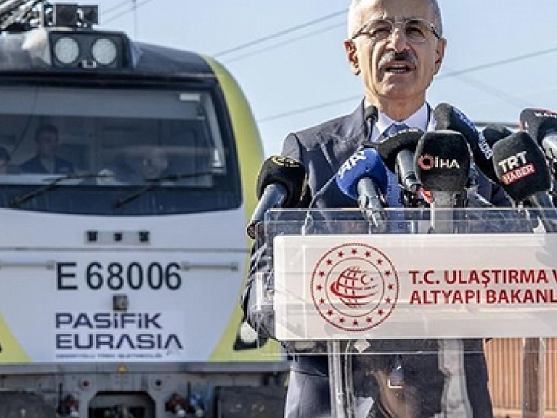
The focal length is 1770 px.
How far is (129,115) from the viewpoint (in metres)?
11.0

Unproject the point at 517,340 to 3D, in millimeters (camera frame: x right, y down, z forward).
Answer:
(397, 219, 2981)

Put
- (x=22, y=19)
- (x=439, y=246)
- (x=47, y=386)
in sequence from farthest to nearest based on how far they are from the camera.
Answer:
(x=22, y=19) → (x=47, y=386) → (x=439, y=246)

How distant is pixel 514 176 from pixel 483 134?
0.83ft

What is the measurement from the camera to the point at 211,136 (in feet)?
36.6

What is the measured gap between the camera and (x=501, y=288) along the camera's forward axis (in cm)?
291

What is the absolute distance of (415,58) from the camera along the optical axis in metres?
3.24

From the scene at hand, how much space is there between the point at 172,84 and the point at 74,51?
673mm

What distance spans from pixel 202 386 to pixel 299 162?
302 inches

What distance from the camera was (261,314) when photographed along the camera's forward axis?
2.93 meters

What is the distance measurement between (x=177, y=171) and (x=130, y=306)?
3.10 feet

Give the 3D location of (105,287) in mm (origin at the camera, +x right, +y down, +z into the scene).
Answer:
(-1043, 473, 10635)

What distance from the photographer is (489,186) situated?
316 cm

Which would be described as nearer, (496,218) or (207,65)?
(496,218)

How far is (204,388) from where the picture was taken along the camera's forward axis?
10.8m

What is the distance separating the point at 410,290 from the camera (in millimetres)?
2883

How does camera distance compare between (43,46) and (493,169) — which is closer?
(493,169)

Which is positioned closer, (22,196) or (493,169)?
(493,169)

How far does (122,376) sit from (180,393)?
379mm

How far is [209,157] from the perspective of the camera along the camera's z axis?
11100 millimetres

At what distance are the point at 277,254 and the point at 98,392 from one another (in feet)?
25.7

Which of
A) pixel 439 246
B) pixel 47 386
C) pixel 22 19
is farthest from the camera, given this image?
pixel 22 19

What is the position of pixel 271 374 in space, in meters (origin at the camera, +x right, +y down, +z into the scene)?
(-0.04, 1.02, 11.01)
